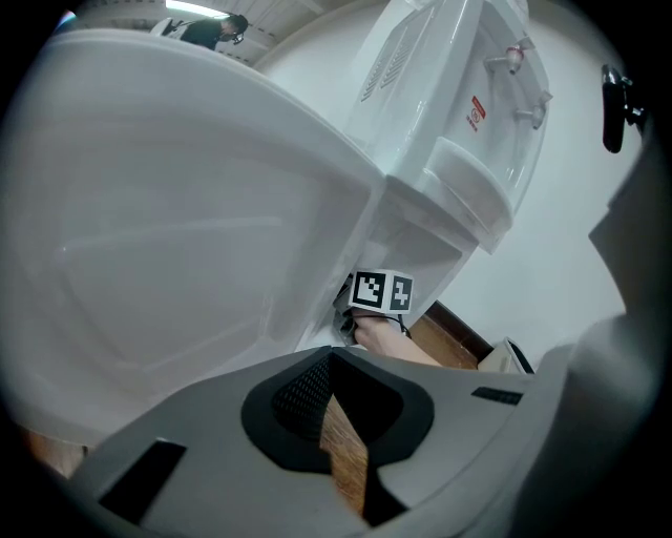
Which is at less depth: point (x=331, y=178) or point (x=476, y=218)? Point (x=331, y=178)
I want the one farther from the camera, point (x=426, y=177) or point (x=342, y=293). Point (x=342, y=293)
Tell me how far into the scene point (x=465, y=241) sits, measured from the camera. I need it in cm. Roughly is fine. 25cm
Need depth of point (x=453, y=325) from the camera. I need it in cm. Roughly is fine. 68cm
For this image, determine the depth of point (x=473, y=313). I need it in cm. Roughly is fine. 62cm
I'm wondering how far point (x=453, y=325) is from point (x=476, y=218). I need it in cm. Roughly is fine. 76cm
